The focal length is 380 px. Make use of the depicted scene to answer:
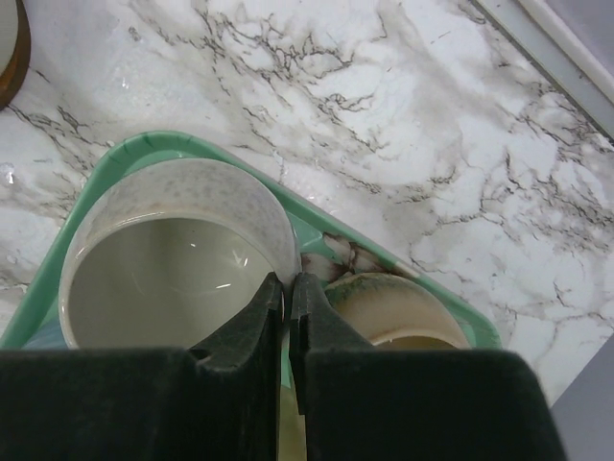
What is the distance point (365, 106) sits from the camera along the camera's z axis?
23.9 centimetres

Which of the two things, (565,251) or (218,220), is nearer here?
(218,220)

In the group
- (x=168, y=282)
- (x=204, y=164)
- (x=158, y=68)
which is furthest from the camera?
(x=158, y=68)

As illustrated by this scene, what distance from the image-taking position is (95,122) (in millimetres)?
217

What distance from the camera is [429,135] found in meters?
0.251

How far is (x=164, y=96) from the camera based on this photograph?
0.219m

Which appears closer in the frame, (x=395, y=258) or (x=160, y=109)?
(x=160, y=109)

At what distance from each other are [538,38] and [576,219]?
0.441 feet

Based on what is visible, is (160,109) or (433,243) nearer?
(160,109)

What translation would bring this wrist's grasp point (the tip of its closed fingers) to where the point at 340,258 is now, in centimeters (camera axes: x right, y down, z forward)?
(2.8, 0.0, 10.8)

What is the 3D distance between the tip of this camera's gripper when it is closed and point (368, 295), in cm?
6.3

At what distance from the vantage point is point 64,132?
21.5 centimetres

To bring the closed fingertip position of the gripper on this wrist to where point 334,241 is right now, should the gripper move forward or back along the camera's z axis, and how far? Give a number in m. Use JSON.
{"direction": "forward", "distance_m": 0.103}

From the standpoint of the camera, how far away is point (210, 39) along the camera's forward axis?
0.710 feet

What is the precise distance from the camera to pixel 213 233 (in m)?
0.182

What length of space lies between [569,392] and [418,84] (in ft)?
0.998

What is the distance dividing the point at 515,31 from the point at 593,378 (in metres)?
0.300

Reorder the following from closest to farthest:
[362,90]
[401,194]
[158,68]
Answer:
[158,68] → [362,90] → [401,194]

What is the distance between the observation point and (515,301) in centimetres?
29.3

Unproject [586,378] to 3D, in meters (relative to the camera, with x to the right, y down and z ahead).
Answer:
(0.248, 0.131, 0.333)

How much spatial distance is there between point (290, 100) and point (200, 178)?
11.4 cm

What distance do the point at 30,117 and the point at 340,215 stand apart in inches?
7.53

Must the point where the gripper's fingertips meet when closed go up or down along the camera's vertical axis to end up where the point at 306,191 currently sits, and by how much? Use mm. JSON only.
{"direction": "up", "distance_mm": 45}

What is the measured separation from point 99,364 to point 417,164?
0.246 m

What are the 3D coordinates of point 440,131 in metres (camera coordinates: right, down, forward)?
(0.088, -0.068, 0.251)

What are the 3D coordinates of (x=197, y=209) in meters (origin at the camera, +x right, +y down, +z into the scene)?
(-0.037, -0.007, 0.123)

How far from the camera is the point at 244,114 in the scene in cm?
22.9
